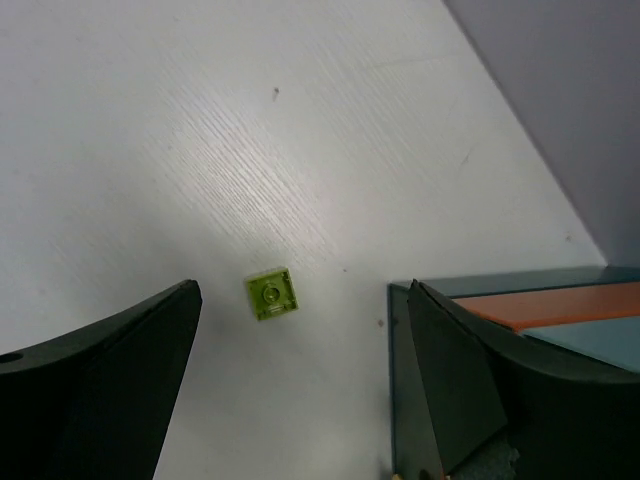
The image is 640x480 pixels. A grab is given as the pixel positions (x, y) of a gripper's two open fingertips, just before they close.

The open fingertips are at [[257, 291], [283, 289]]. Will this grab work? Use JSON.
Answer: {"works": false, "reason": "too_narrow"}

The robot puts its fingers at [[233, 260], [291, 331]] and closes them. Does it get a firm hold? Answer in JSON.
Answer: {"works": true}

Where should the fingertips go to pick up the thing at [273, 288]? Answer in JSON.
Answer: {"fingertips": [[236, 300], [304, 281]]}

